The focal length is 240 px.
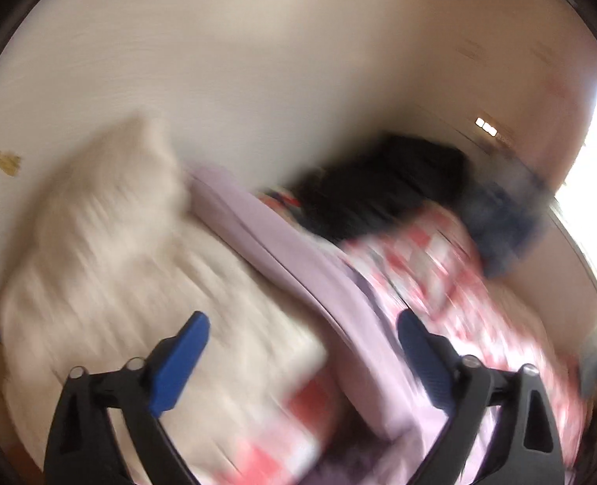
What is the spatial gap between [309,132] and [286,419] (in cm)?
53.6

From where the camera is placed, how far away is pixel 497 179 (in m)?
0.630

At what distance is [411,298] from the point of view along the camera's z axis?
556 mm

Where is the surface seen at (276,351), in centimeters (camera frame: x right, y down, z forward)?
(-1.9, 9.1, 18.8)

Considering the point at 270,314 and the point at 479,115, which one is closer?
the point at 270,314

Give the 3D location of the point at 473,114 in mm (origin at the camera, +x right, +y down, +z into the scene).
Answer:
(703, -527, 682)

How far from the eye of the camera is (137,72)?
0.189 meters

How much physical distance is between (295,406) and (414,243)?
517mm

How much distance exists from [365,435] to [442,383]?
1.011 feet

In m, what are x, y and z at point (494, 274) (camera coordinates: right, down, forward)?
(0.789, 0.125, 0.731)

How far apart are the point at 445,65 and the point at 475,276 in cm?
86.2

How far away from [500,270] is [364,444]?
86.0 cm

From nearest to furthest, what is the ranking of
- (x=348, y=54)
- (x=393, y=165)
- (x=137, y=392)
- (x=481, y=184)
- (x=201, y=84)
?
(x=137, y=392) → (x=201, y=84) → (x=348, y=54) → (x=393, y=165) → (x=481, y=184)

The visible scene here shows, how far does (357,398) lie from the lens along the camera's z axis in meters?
0.236

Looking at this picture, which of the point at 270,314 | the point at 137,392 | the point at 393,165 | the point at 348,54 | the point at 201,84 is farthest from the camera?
the point at 393,165

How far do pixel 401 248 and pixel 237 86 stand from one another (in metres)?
0.525

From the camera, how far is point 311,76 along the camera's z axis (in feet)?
1.319

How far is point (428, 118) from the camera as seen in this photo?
2.653ft

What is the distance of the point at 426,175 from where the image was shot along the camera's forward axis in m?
0.611

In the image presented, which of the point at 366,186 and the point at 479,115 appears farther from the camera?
the point at 479,115

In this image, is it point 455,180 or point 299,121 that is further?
point 455,180

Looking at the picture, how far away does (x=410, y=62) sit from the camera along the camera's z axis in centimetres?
59.4

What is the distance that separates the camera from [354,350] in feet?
0.730
